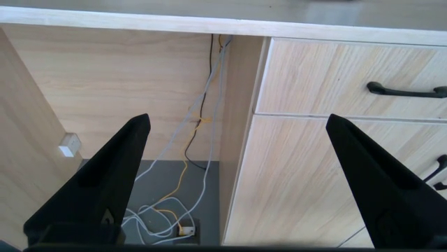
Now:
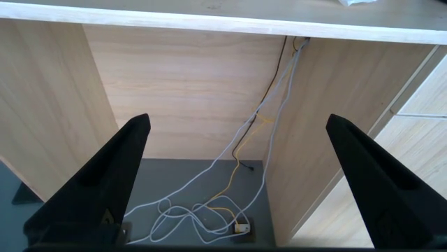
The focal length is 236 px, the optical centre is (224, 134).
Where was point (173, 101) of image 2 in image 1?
[113, 101]
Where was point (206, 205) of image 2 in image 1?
[153, 207]
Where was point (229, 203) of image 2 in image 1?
[177, 205]
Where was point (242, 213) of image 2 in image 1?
[189, 215]
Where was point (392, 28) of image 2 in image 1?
[157, 15]
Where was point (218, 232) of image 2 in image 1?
[161, 235]
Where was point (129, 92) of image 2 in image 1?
[66, 91]
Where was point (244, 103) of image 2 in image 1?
[185, 102]
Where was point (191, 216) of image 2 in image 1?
[136, 219]
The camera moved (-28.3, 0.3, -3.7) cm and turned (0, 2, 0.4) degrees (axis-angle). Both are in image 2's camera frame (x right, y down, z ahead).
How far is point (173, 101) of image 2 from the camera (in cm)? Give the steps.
In image 1: (113, 101)
Lens distortion: small
With the camera's turn undone = (113, 101) rotated by (0, -2, -0.4) degrees = (103, 101)
Parallax in x = 103 - 173 = -70 px
Pixels from centre = 103 - 224 = -121 px
Depth = (focal length · move right - pixels from centre · move ahead) / parallax = (236 · (-28.3) - (-121) · (-3.7)) / (-70) = (-6678.8 - 447.7) / (-70) = -7126.5 / (-70) = 101.8 cm
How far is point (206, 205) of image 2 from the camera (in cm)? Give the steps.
In image 1: (153, 207)
Lens distortion: small
With the camera's turn undone = (153, 207) rotated by (0, -2, -0.4) degrees = (144, 208)
Parallax in x = 144 - 206 = -62 px
Pixels from centre = 144 - 224 = -80 px
Depth = (focal length · move right - pixels from centre · move ahead) / parallax = (236 · (-28.3) - (-80) · (-3.7)) / (-62) = (-6678.8 - 296) / (-62) = -6974.8 / (-62) = 112.5 cm
